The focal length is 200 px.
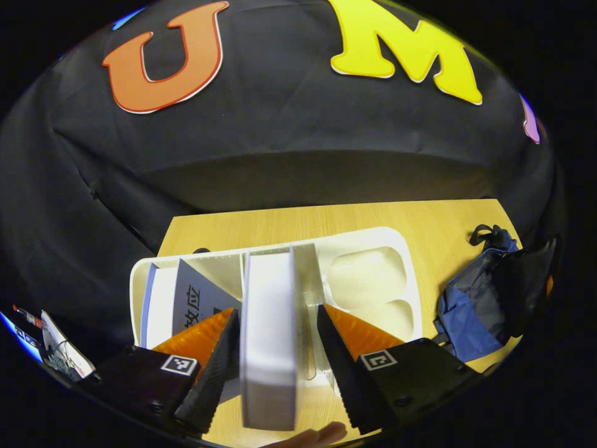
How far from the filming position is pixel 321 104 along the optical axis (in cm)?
29.1

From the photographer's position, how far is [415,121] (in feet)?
0.965

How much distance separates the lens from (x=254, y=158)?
0.377 meters

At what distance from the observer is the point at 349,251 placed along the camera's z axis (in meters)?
0.211

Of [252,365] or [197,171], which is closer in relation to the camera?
[252,365]

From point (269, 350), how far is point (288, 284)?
0.052 metres

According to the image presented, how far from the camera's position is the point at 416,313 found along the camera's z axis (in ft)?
0.567

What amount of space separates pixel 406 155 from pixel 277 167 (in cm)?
28.7

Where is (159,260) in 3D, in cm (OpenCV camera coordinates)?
(-18.1, 5.5, 20.8)

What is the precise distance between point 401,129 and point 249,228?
0.430m

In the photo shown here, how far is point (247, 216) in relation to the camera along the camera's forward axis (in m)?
0.493

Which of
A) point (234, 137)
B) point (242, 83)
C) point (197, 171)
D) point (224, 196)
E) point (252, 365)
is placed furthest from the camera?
point (224, 196)

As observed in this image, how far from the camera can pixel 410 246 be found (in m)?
0.393

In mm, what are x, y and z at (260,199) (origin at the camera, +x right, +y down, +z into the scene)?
(-92, -69, 474)

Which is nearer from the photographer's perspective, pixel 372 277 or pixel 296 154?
pixel 372 277

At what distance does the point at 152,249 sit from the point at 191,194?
399 mm

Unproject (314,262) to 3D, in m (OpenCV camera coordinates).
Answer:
(0.020, 0.050, 0.222)

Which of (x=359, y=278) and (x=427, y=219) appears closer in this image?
(x=359, y=278)

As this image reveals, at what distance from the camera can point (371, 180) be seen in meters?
0.425

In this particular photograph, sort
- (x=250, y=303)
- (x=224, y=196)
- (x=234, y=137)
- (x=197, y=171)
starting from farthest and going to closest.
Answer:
(x=224, y=196) > (x=197, y=171) > (x=234, y=137) > (x=250, y=303)

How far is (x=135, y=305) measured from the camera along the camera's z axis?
0.177m

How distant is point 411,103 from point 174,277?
1.547ft

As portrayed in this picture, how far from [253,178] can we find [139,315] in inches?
14.75
